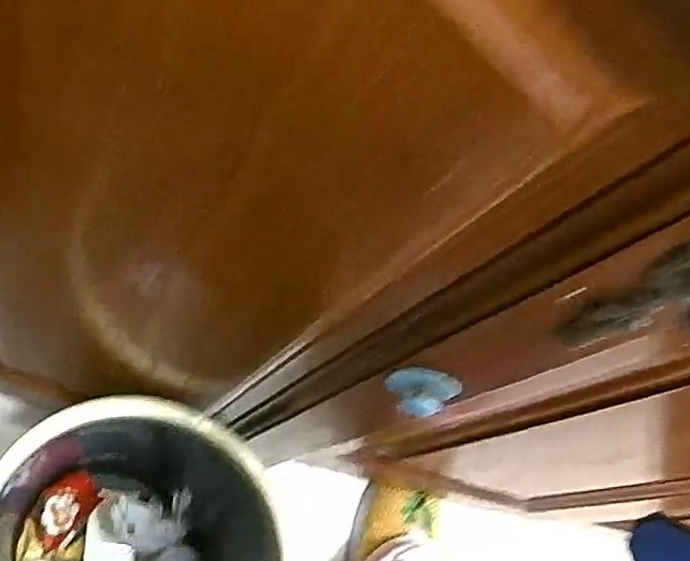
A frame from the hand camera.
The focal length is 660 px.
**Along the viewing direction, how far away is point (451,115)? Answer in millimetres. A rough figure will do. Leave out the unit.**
171

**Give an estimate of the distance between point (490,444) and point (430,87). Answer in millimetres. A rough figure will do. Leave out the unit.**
381

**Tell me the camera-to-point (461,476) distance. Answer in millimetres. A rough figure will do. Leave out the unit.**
614

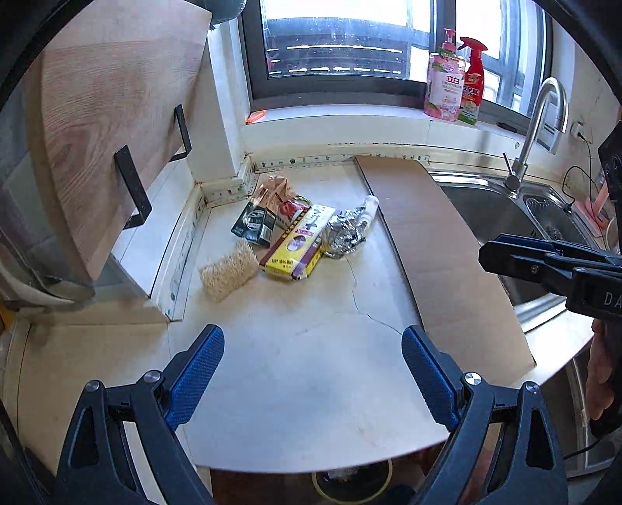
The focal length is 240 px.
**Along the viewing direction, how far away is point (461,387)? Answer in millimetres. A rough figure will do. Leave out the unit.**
64

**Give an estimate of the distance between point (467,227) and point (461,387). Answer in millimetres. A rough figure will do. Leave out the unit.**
380

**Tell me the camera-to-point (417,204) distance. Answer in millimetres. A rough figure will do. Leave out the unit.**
392

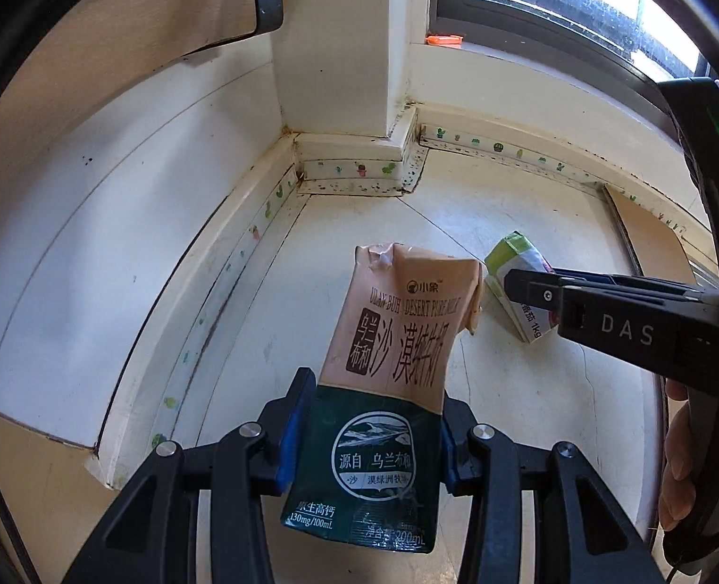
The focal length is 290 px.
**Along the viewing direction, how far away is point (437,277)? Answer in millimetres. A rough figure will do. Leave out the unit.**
92

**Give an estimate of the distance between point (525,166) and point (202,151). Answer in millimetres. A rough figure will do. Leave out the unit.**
304

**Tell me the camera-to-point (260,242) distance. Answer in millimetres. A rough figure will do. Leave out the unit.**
195

